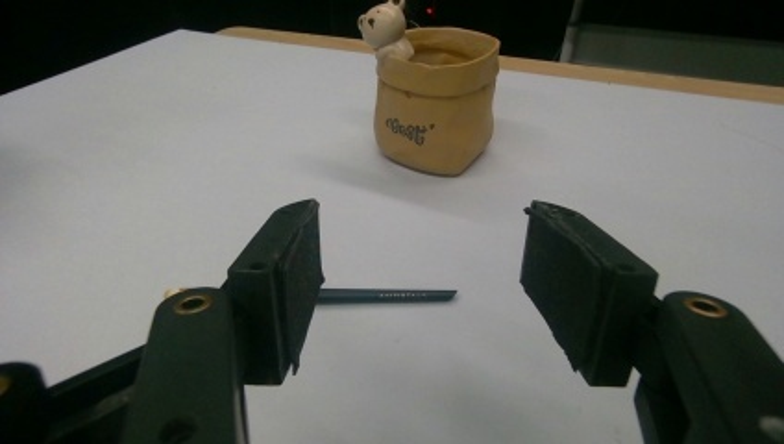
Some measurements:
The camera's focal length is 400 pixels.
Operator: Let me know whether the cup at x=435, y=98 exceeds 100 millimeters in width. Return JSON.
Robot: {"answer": false}
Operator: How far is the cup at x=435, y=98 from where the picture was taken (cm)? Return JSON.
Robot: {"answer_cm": 23.9}
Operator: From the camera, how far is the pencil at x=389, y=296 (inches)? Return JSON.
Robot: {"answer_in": 7.8}
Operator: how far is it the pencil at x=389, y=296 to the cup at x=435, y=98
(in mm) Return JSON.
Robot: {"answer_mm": 120}
